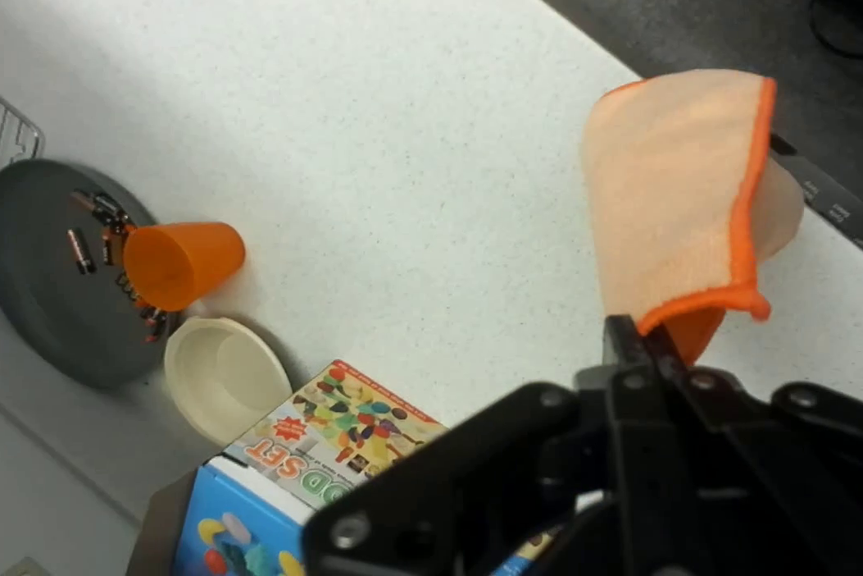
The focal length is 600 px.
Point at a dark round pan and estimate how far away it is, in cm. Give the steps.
Pixel: (73, 314)
Opposite edges: (51, 161), (102, 387)
Span in pixels = √((102 − 51)² + (387 − 161)²) = 232 px
Real span ≈ 25.5 cm
Depth = focal length × real span / span in pixels = 600 × 25.5 / 232 = 65.9 cm
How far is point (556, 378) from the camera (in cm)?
54.4
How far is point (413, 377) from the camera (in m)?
0.590
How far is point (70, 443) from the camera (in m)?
0.662
